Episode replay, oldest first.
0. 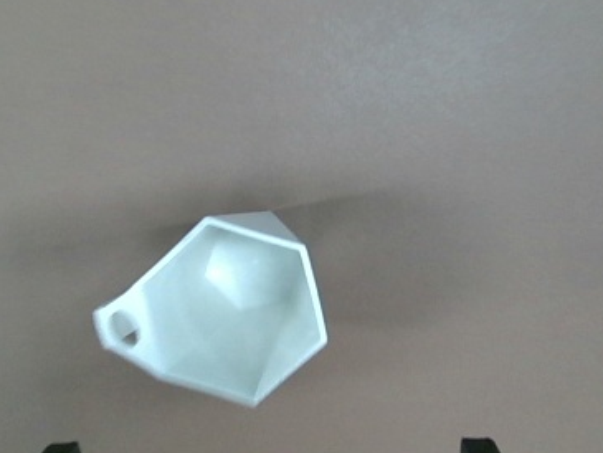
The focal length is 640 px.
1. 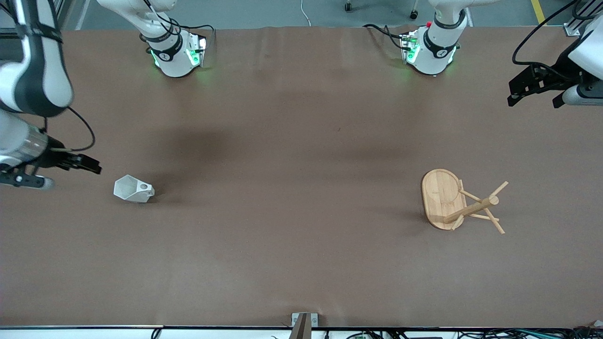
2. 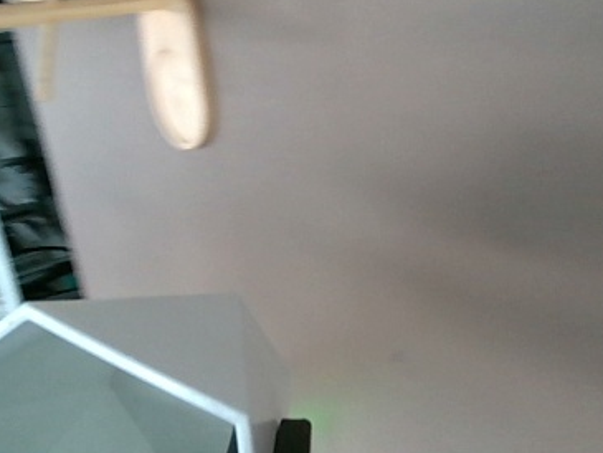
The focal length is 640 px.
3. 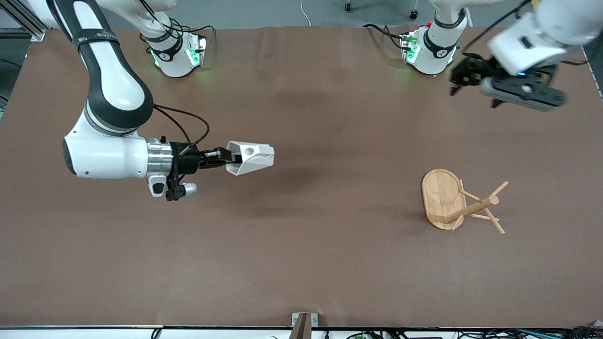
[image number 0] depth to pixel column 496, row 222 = 36.1 cm
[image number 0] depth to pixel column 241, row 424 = 39.1 cm
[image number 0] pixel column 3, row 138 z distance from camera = 36.9 cm
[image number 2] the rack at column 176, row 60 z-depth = 83.0 cm
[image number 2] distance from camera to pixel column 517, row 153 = 45.8 cm
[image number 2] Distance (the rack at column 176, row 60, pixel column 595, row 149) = 57.5 cm
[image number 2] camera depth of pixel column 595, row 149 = 40.7 cm
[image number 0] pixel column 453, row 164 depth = 35.7 cm
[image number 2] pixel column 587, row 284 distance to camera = 44.3 cm
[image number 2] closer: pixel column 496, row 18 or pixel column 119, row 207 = pixel column 496, row 18
